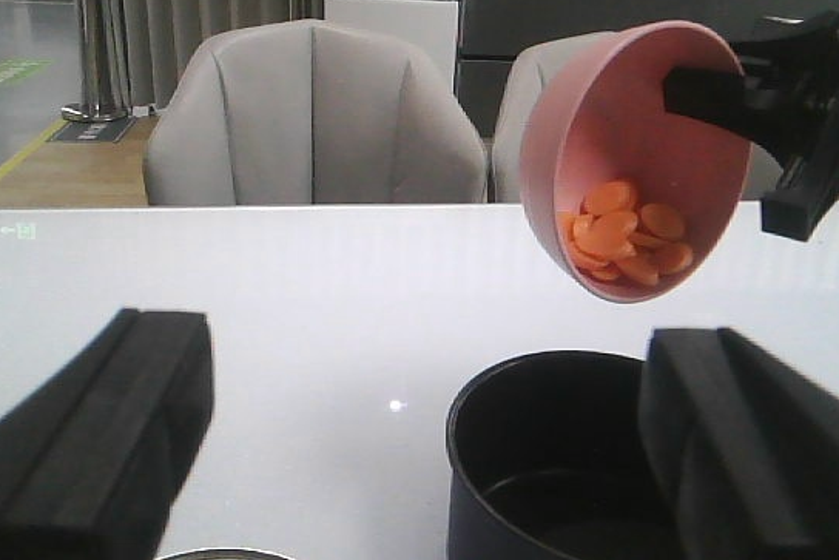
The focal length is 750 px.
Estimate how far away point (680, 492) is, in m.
0.095
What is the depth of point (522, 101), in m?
1.187
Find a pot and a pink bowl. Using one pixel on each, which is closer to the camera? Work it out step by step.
Pot: pixel (559, 508), depth ≈ 45.9 cm
Pink bowl: pixel (599, 125), depth ≈ 38.7 cm
Depths: 38.7 < 45.9
Answer: pink bowl
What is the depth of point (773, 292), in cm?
76.0
